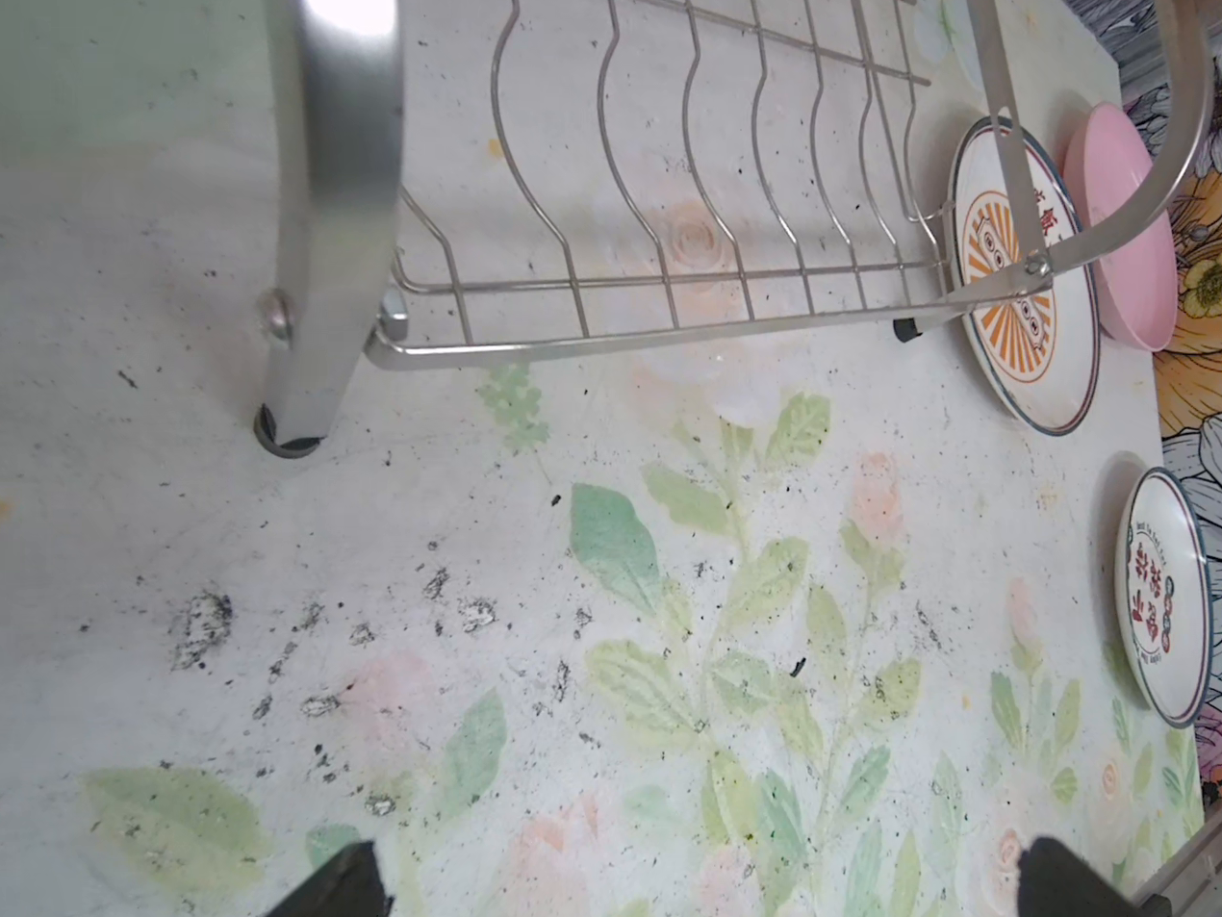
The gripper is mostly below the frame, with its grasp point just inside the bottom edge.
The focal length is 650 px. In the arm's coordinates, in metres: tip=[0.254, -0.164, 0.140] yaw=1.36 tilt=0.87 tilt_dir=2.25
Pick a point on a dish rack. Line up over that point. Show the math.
Dish rack: pixel (719, 83)
Where the gripper would land: (437, 756)
Error right in the picture: about 0.103 m
Error up in the picture: about 0.263 m
Picture right, in the arm's axes = (cos(yaw), sin(yaw)) = (cos(1.36), sin(1.36)) = (0.209, 0.978)
Picture up, in the arm's axes = (-sin(yaw), cos(yaw)) = (-0.978, 0.209)
Move = error right * picture right + error up * picture up = 0.103 * (0.209, 0.978) + 0.263 * (-0.978, 0.209) = (-0.236, 0.156) m
Target = tip + move = (0.254, -0.164) + (-0.236, 0.156) = (0.018, -0.008) m
Distance to move = sqrt((-0.236)^2 + 0.156^2) = 0.283 m
Lined up before moving (within 0.02 m)? 0.283 >= 0.02, so no
